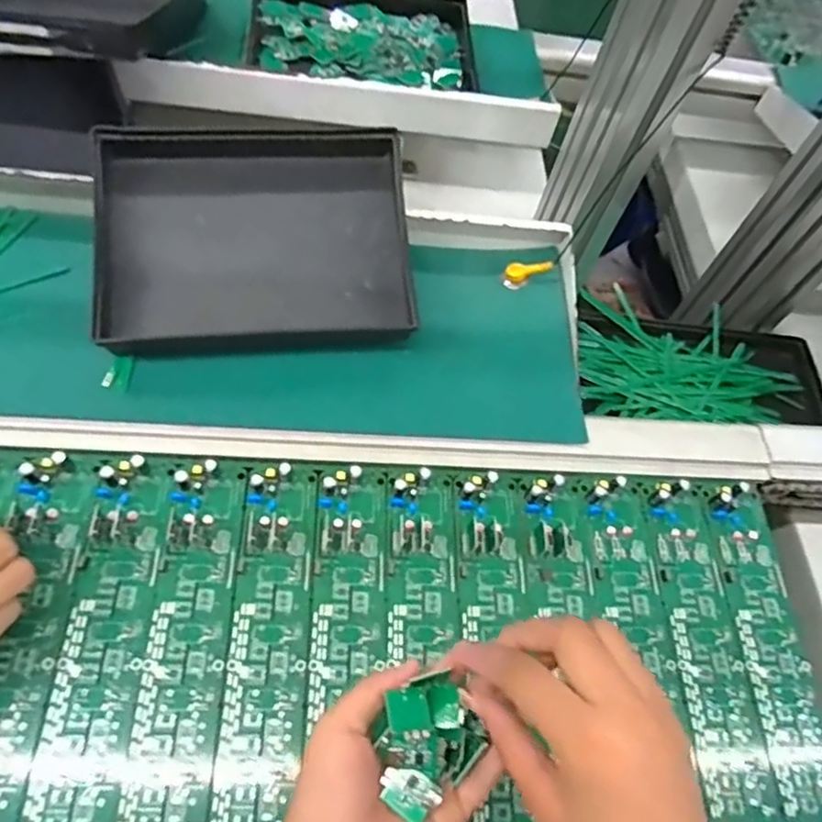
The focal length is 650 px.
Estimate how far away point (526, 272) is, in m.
0.545
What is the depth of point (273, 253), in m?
0.477
